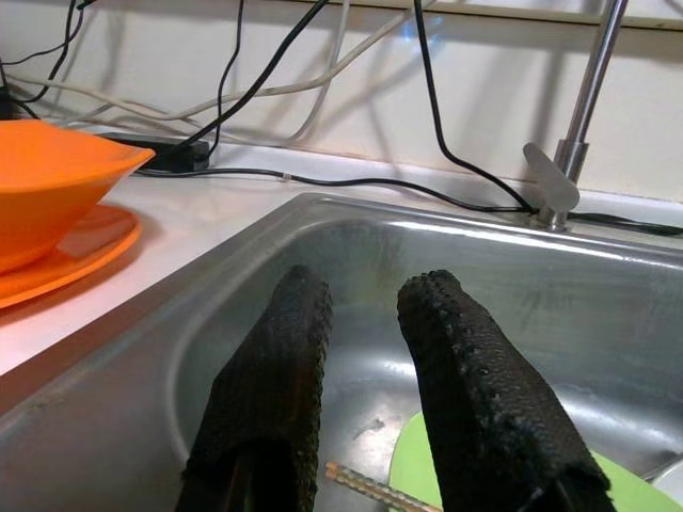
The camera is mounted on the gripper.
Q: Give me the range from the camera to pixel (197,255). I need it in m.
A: The depth is 0.285 m.
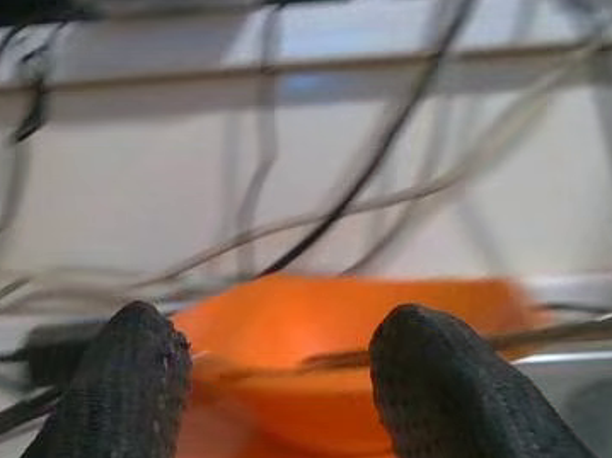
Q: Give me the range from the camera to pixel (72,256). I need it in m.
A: The depth is 0.503 m.
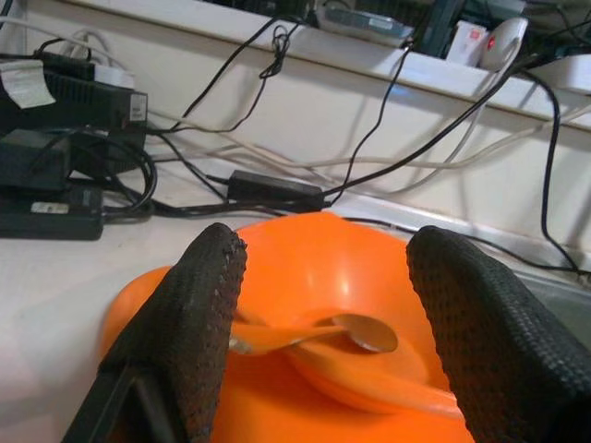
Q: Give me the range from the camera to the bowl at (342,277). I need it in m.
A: The depth is 0.288 m.
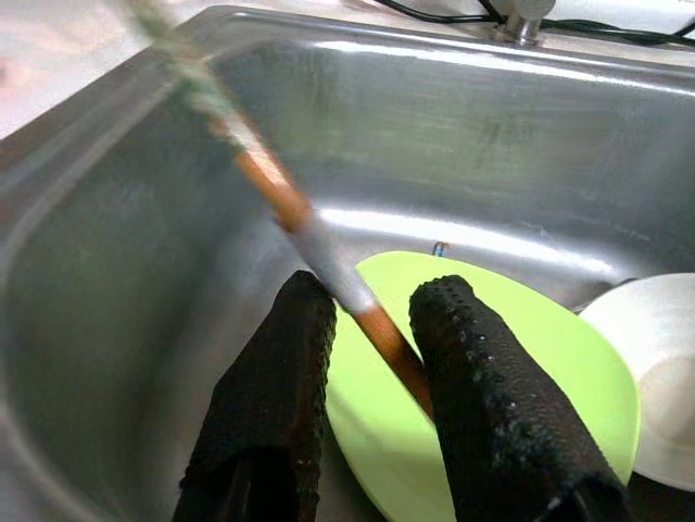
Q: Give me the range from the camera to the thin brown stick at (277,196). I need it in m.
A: The depth is 0.087 m.
